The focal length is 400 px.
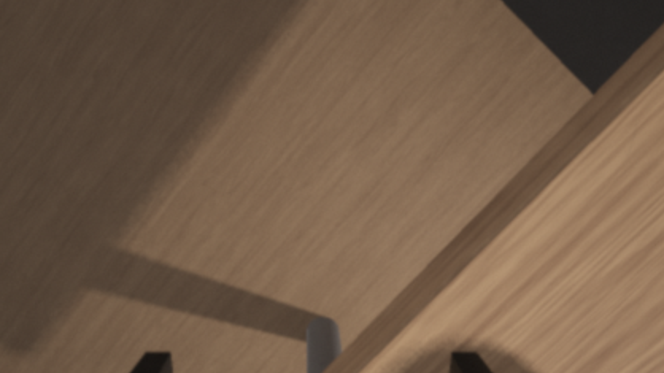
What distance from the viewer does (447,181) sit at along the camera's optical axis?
1026 millimetres

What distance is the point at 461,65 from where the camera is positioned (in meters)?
0.980

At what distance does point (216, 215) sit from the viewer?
1006mm

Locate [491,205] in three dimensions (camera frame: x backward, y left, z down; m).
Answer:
(-0.223, -0.087, 0.011)

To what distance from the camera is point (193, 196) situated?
99.4 cm

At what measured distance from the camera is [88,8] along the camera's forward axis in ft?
2.975

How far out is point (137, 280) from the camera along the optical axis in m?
1.023

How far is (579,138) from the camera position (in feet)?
0.667

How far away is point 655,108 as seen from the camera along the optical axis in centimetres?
19.6

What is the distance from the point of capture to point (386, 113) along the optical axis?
98.8 cm
